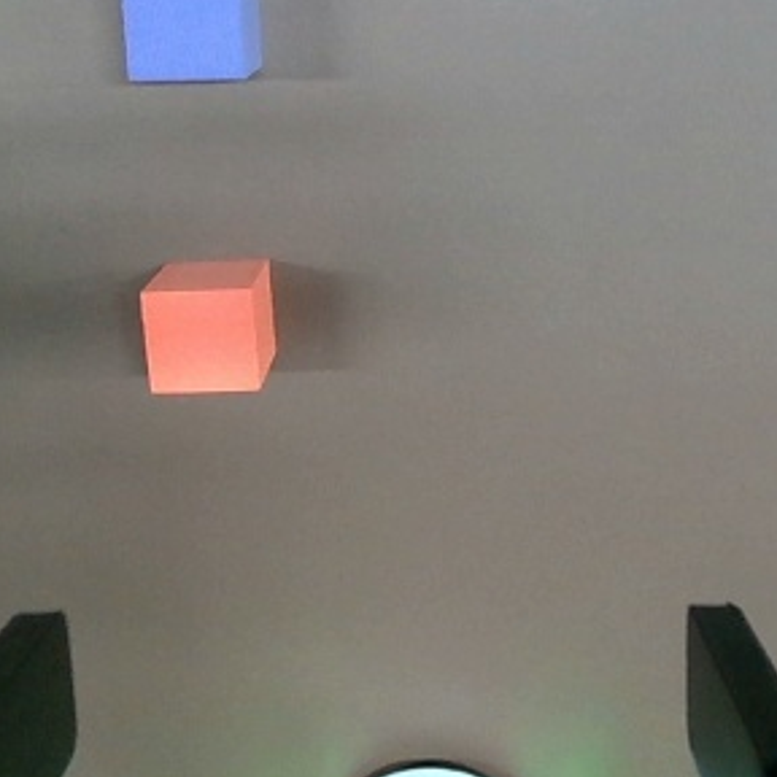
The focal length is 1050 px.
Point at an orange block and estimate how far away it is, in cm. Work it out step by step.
Location: (206, 308)
Edges: (205, 261), (210, 393)
Apparent size = sqrt((210 - 205)^2 + (393 - 261)^2) = 132 px
Actual size ≈ 7.7 cm
Depth = focal length * actual size / apparent size = 1050 * 7.7 / 132 = 61.2 cm
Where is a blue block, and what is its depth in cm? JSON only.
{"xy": [192, 12], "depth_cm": 52.4}
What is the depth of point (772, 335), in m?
0.64
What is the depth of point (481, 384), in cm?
64.5
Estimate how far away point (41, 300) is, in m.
0.63
